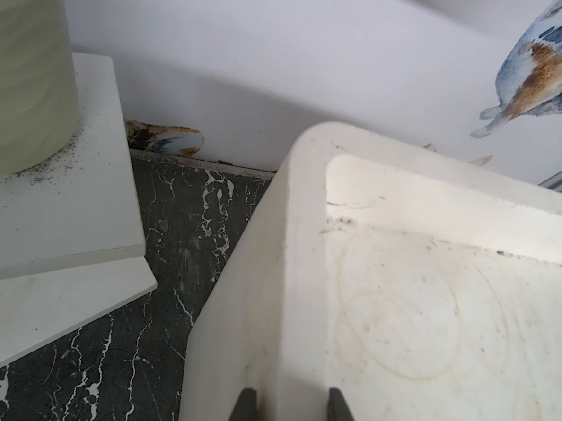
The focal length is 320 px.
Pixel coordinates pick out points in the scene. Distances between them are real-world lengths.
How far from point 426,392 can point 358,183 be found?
8.5cm

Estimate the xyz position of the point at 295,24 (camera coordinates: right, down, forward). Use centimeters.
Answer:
(1.5, -16.0, 30.2)

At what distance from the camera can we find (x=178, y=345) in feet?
0.994

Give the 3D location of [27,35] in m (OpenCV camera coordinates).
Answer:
(-0.101, -0.065, 0.135)

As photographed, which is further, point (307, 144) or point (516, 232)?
point (516, 232)

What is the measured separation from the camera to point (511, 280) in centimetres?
16.4

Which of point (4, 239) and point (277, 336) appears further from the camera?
point (4, 239)

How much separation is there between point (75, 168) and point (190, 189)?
8.03 inches

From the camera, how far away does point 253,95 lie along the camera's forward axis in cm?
36.2

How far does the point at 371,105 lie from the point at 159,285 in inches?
12.14

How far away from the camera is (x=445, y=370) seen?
0.425 feet

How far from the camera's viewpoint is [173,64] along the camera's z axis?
0.324 m

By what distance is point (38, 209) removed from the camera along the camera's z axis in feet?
0.554

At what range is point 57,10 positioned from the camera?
0.150m

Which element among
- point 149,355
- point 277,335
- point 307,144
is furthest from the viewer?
point 149,355

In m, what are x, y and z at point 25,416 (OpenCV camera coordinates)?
(-0.197, 0.150, 0.246)

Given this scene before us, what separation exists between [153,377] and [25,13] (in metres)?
0.263

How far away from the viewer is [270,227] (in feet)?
0.363

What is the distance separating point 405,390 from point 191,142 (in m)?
0.360

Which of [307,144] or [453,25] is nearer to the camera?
[307,144]

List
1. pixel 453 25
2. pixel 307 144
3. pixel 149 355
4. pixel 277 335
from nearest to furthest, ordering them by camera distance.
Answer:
1. pixel 277 335
2. pixel 307 144
3. pixel 149 355
4. pixel 453 25

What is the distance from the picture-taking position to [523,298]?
0.162m

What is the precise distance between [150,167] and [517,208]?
360 mm
